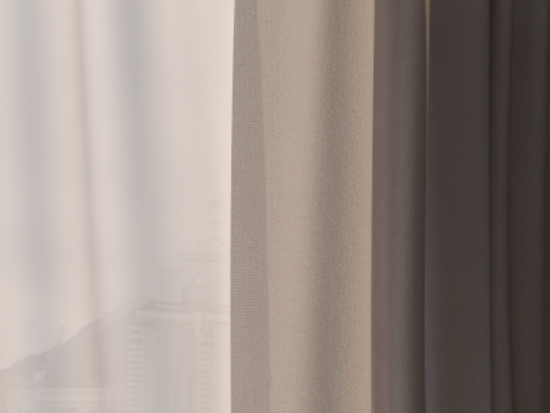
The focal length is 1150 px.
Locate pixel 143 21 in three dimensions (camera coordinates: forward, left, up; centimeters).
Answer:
(182, 21, 29)

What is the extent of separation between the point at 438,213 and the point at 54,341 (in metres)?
0.71

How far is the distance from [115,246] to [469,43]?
0.72 metres

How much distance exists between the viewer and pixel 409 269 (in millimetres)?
1866

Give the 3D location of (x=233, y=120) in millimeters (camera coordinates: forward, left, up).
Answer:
(1862, 67, 136)

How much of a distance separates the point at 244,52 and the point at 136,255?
37 centimetres

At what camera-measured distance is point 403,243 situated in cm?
188

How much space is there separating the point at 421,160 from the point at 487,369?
0.38m

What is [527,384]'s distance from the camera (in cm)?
202

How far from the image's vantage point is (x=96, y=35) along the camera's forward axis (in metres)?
1.82

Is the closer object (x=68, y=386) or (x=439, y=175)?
(x=68, y=386)

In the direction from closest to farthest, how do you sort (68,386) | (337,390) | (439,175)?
(68,386), (337,390), (439,175)

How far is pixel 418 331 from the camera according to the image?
1.85 m

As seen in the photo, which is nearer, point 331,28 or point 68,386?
point 68,386

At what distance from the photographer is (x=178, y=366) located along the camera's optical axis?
1.80 m

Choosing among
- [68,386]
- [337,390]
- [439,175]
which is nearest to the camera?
[68,386]

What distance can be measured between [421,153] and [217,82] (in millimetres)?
353

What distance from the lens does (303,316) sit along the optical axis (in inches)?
74.2

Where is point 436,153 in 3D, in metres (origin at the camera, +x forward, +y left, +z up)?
(2.02, -0.28, 0.09)

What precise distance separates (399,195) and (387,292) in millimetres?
161

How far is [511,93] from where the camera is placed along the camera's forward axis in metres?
2.13

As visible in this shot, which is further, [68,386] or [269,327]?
[269,327]

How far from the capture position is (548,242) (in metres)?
2.17
